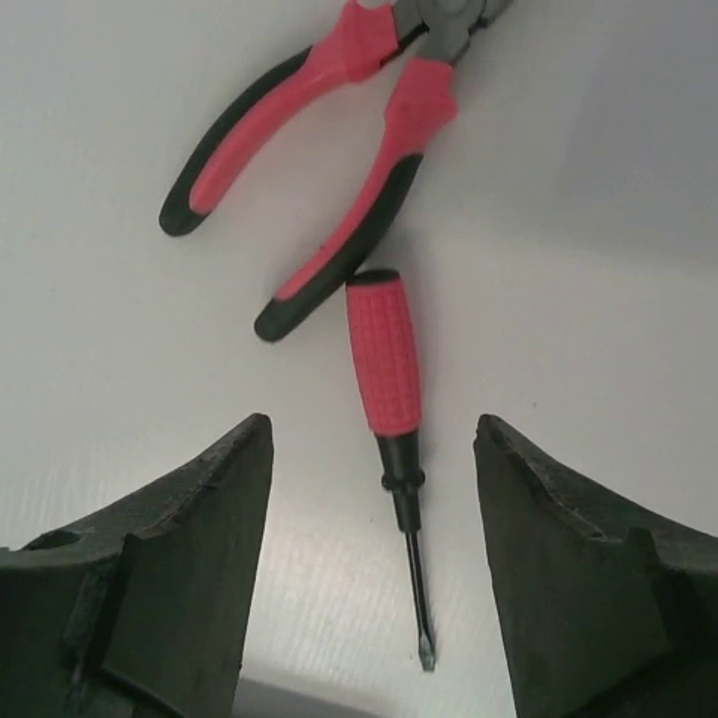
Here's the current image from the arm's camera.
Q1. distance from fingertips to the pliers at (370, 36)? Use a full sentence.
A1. Measured from the fingertips, the pliers at (370, 36) is 4.7in away.

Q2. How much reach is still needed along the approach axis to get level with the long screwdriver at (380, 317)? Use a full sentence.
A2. The along-axis distance from the fingertips to the long screwdriver at (380, 317) works out to 2.0in.

